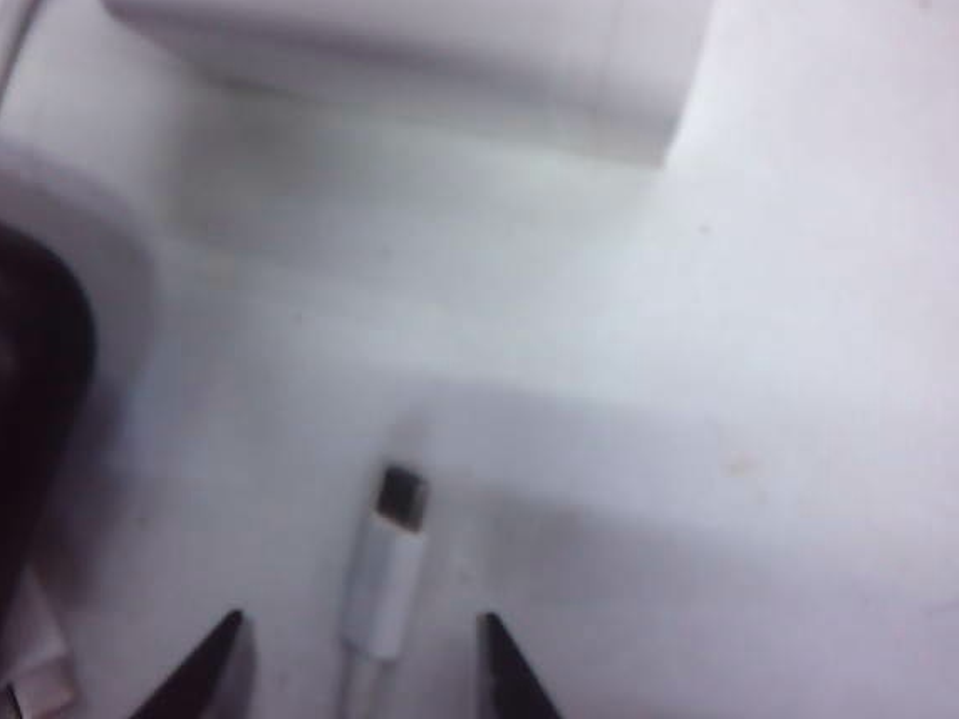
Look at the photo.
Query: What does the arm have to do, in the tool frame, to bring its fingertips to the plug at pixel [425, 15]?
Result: right 0.8 cm, up 6.8 cm, forward 1.9 cm
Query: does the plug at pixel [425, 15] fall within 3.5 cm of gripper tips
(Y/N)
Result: N
